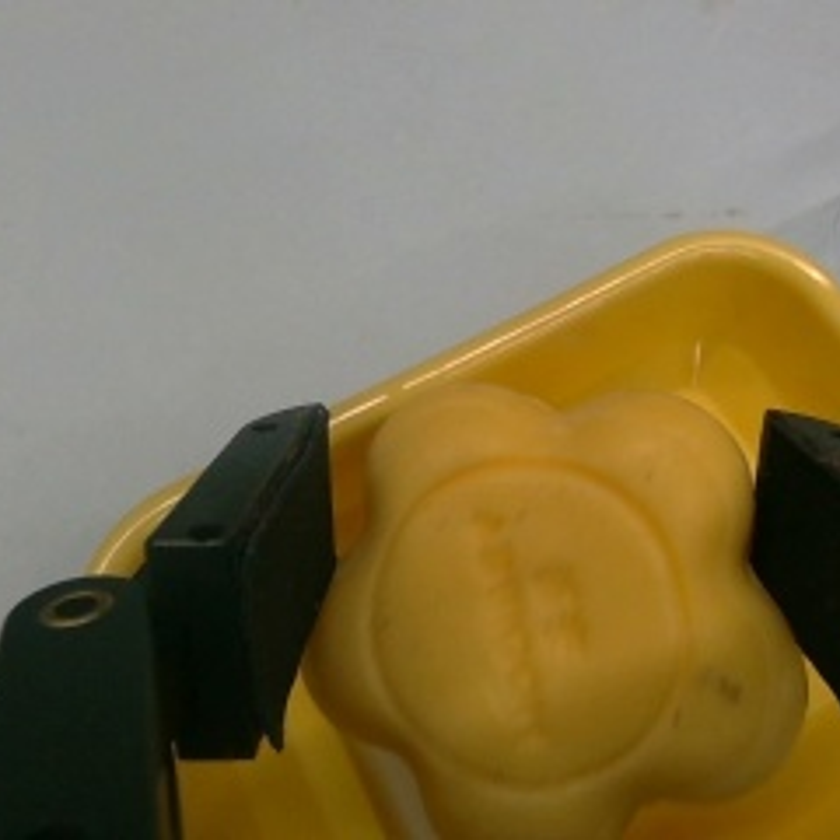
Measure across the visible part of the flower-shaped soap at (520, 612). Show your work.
True span ≈ 4.8 cm
Endpoints: (323, 612), (775, 612)
Apparent span = 775 − 323 = 452 px
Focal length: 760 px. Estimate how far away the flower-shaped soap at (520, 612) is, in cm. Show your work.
Distance = focal length × true span ÷ apparent span = 760 × 4.8 ÷ 452 = 8.1 cm
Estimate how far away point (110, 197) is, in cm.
18.0
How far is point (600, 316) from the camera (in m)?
0.12
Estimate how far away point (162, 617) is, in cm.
6.6
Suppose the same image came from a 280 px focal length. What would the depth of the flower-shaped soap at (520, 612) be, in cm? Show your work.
Distance = focal length × true span ÷ apparent span = 280 × 4.8 ÷ 452 = 3.0 cm
